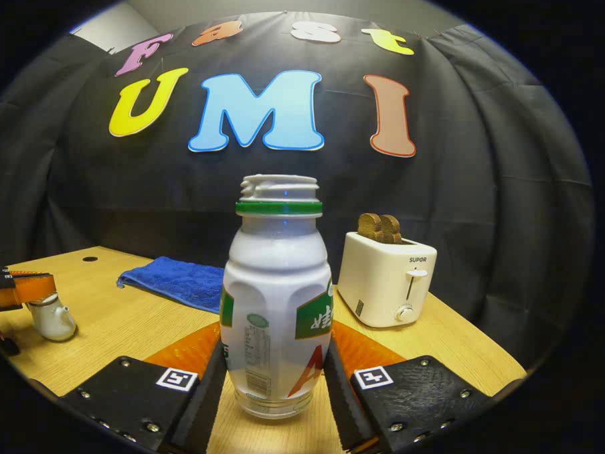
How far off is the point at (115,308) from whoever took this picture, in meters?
Approx. 0.247 meters.
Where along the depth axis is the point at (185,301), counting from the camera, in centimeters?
Approx. 33.4 centimeters.
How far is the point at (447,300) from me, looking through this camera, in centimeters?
Approx. 52.8 centimeters.
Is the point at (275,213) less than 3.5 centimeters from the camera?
No.
